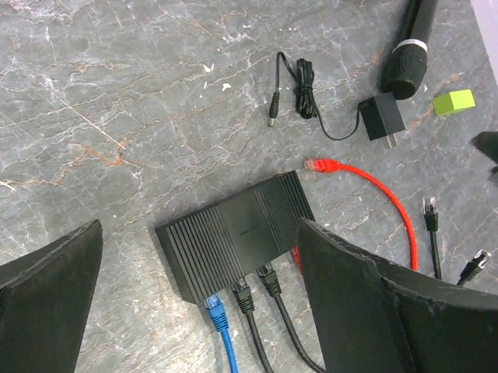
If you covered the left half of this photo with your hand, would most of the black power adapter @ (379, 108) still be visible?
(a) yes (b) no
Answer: a
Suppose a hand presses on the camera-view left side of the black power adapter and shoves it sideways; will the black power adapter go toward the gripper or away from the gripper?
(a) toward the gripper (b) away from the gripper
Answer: b
